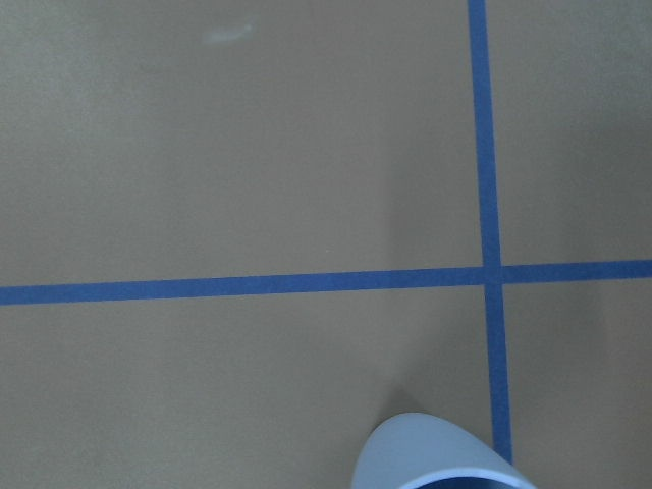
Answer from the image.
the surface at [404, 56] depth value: 26.7cm
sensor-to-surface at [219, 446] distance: 25.8cm
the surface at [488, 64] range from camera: 26.6cm
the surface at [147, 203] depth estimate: 26.4cm
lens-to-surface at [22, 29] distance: 26.9cm
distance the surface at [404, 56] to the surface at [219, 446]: 23.9cm
